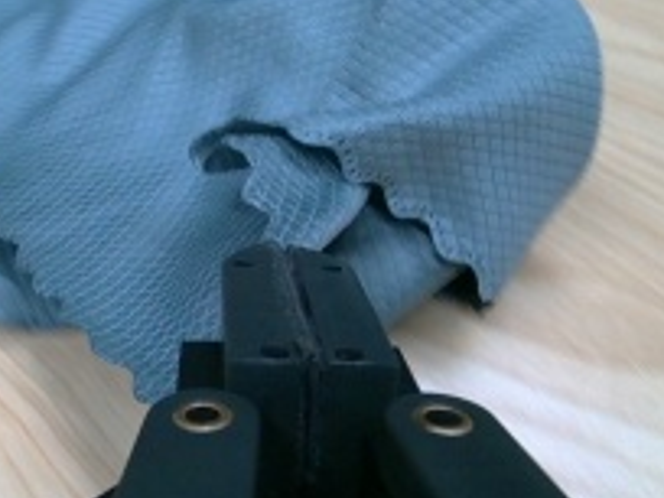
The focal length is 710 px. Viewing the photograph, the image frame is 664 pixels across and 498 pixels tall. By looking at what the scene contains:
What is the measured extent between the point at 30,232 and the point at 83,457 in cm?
5.9

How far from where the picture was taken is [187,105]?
0.590 feet

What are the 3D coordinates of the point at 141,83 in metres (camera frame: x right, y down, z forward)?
(-0.052, -0.045, 0.190)

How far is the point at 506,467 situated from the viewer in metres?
0.07

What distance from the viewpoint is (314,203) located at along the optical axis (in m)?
0.15

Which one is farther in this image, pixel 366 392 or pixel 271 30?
pixel 271 30

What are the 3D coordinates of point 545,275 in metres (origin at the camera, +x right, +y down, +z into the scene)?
(0.051, 0.007, 0.183)

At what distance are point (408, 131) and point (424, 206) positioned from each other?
0.054 feet

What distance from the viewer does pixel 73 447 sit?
14.3 centimetres

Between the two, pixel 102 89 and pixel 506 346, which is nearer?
pixel 506 346

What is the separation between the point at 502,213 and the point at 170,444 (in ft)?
0.36

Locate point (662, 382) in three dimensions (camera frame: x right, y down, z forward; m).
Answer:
(0.072, 0.030, 0.168)

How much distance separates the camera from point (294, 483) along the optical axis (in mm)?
80

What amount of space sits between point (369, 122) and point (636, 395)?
85 mm

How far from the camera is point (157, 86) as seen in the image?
18.7 centimetres

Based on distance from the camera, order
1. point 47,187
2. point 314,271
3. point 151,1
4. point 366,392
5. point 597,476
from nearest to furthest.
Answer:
point 366,392
point 314,271
point 597,476
point 47,187
point 151,1

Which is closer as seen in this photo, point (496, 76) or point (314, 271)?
point (314, 271)

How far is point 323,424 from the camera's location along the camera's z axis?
78mm

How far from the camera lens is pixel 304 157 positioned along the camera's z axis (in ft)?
0.49

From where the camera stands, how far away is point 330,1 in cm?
17.9

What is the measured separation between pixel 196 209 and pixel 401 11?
0.220ft

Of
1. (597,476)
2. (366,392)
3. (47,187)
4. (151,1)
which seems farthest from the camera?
(151,1)

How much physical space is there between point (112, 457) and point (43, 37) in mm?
137
